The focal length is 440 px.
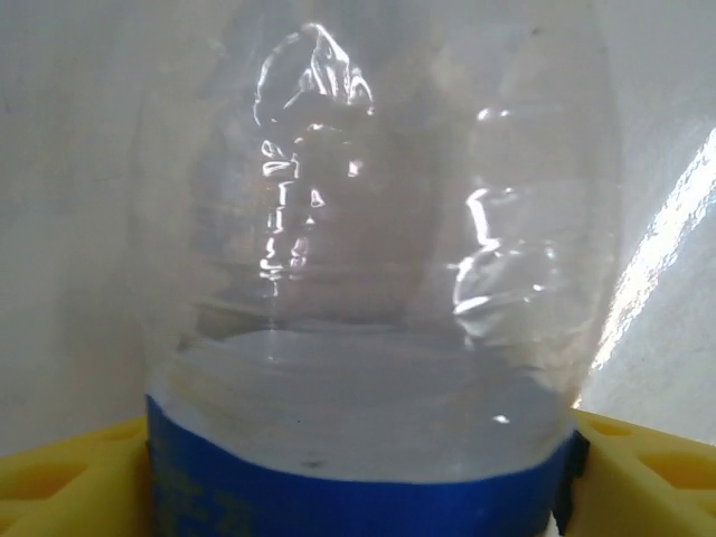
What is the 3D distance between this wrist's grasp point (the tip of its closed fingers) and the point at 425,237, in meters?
0.043

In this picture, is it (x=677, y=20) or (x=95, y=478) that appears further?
(x=677, y=20)

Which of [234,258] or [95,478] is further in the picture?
[234,258]

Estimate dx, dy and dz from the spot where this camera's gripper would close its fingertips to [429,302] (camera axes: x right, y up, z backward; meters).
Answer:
(0.014, 0.027, -0.005)

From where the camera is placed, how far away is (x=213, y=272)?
95mm

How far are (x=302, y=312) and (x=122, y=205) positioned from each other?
0.044 meters

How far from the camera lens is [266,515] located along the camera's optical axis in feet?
0.160

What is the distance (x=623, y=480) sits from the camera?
0.210 feet

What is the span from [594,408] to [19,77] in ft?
0.477

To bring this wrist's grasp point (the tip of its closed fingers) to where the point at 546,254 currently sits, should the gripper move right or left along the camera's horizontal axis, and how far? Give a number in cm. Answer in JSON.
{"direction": "right", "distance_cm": 4.0}

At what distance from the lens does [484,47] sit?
0.087 metres

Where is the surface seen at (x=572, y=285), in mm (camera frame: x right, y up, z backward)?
(48, -4, -98)

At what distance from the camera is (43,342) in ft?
0.325

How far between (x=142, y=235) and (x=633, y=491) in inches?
3.90

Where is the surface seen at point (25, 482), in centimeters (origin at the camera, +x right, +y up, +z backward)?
(-5.0, -3.2, -6.6)

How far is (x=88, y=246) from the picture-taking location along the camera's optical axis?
94 millimetres

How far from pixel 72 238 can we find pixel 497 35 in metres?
0.098

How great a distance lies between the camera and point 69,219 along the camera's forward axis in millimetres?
93

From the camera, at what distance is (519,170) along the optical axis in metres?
0.092

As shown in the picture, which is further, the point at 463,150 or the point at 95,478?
the point at 463,150

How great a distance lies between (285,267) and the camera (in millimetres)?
95

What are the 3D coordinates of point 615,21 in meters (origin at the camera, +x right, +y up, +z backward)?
(0.051, 0.049, -0.086)

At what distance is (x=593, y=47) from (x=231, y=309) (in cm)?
9.2
